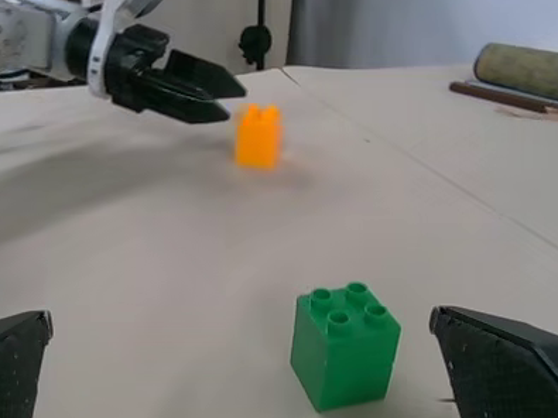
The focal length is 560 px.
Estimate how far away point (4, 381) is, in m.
0.081
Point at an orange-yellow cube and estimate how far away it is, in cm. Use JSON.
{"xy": [259, 143], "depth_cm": 43.6}
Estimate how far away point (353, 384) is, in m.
0.225
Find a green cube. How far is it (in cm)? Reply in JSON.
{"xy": [346, 333], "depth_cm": 21.3}
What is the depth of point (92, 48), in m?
0.426
